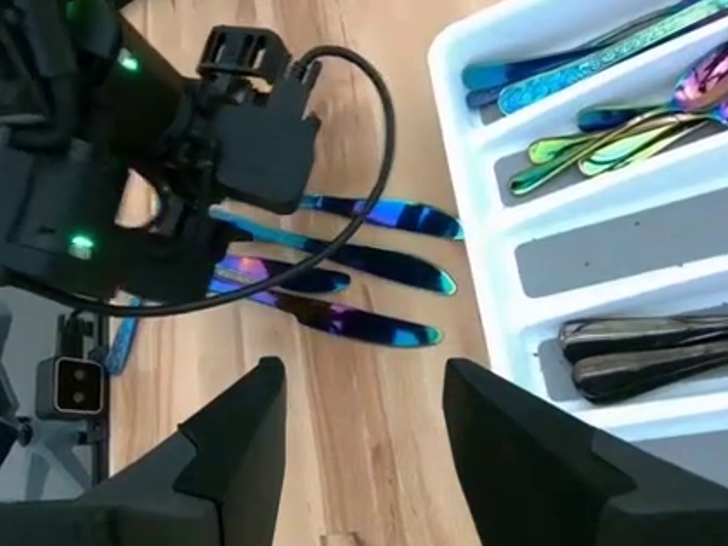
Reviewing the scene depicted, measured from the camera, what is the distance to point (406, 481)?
1.101ft

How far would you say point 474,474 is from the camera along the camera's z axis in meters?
0.09

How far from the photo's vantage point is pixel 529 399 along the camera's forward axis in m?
0.09

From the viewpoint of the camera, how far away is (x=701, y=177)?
0.31 meters

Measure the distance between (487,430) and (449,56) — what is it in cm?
31.4

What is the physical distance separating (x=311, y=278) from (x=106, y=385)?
205mm

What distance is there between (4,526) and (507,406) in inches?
2.67

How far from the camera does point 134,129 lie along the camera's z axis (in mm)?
253

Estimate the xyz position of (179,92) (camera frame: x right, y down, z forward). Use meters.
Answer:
(-0.093, -0.091, 0.275)

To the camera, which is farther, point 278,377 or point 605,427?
point 605,427

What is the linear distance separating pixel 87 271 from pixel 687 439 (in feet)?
0.95

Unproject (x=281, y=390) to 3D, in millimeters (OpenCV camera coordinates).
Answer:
(-14, 19, 91)

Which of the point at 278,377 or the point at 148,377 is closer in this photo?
the point at 278,377

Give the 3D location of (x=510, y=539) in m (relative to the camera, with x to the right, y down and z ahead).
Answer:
(0.021, 0.038, 0.081)

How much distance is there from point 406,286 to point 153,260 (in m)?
0.17

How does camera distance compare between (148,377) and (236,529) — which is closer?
(236,529)

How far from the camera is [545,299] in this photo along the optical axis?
0.33 m

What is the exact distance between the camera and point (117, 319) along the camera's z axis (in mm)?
470

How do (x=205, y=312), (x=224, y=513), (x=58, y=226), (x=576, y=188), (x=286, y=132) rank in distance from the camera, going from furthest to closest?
(x=205, y=312), (x=576, y=188), (x=286, y=132), (x=58, y=226), (x=224, y=513)

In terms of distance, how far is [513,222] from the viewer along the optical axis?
34.1 centimetres

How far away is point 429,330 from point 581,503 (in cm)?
29.1

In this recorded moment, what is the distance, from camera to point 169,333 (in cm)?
44.2

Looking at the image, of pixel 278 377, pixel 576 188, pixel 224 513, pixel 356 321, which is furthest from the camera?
pixel 356 321
